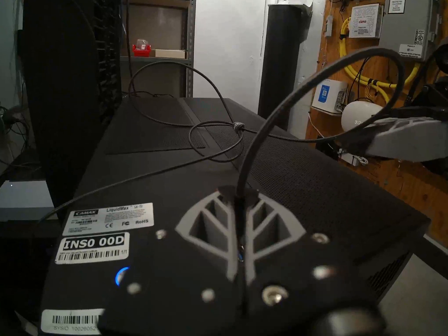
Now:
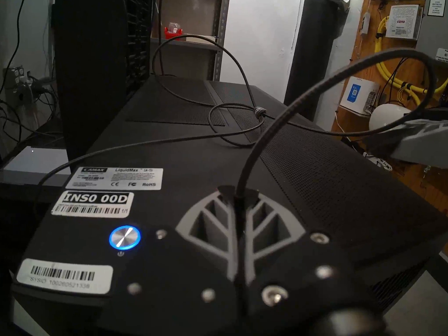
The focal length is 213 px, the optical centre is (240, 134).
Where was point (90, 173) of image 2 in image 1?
[83, 216]
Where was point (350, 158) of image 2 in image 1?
[326, 166]
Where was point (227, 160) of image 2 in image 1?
[213, 184]
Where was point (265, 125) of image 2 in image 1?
[245, 140]
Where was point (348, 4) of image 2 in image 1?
[310, 8]
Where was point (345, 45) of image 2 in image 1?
[311, 48]
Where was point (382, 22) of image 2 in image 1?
[344, 23]
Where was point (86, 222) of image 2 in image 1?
[90, 268]
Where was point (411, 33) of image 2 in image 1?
[373, 32]
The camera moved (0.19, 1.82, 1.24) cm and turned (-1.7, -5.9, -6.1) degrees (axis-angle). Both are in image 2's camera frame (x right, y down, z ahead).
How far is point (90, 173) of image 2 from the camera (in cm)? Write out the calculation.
Match in image 1: (83, 216)
Lens distortion: too large to triangulate
Estimated depth ≈ 15.9 cm
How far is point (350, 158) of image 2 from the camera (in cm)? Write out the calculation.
Match in image 1: (326, 166)
Lens distortion: small
Corrected for the turn = (326, 166) rotated by (1.7, 5.9, 6.1) degrees = (348, 171)
Parallax in y = 171 - 158 = 13 px
Pixels from centre = 171 - 134 = 37 px
Depth = (focal length * move down - pixels from centre * move ahead) / parallax = (213 * 1.82 - 37 * 1.24) / 13 = (387.66 - 45.88) / 13 = 341.78 / 13 = 26.3 cm
